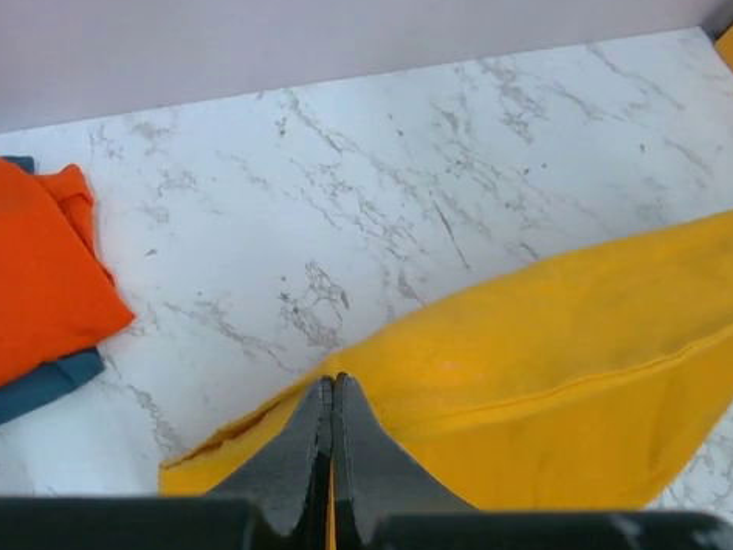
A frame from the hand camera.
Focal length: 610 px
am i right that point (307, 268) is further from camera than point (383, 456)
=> yes
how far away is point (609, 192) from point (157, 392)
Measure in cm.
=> 53.9 cm
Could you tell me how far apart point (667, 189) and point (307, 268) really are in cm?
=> 44.7 cm
